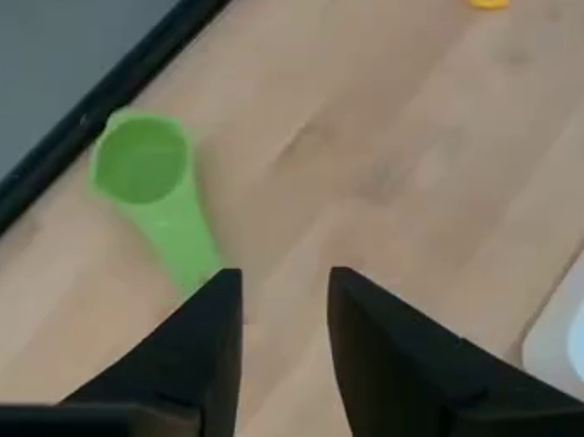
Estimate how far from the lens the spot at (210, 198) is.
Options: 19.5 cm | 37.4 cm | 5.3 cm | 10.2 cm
37.4 cm
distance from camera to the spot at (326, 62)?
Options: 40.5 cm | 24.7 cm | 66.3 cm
40.5 cm
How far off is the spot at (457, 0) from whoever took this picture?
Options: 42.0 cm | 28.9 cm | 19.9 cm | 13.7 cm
42.0 cm
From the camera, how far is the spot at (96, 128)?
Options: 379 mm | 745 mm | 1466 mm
379 mm
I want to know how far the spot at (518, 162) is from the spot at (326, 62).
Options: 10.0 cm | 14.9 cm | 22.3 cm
14.9 cm
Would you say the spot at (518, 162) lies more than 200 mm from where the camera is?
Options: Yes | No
Yes
